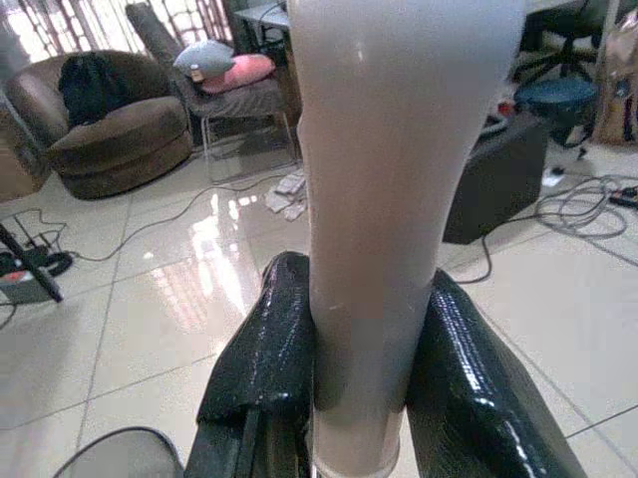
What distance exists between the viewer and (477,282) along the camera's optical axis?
1.103 metres

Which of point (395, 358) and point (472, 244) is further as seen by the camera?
point (472, 244)

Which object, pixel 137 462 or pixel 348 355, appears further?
pixel 137 462

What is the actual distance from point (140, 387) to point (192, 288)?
35.8 cm

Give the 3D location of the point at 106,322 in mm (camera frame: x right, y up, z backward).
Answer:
(-676, -257, -1259)

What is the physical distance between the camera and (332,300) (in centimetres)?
6.3

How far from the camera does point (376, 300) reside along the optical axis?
0.200 ft

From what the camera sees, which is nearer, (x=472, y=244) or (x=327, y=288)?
(x=327, y=288)

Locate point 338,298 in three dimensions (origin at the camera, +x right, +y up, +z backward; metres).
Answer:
(0.002, -0.009, -0.062)

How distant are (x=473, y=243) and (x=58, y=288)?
55.80 inches

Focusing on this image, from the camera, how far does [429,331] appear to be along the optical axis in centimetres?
7.0

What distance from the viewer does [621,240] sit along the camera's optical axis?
112.0cm

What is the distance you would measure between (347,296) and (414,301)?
0.036 ft

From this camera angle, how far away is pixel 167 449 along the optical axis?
663 mm

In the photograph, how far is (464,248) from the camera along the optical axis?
1.217 meters

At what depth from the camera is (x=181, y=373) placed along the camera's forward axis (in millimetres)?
1045

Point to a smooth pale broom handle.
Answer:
(400, 198)

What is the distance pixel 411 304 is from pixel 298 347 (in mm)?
19
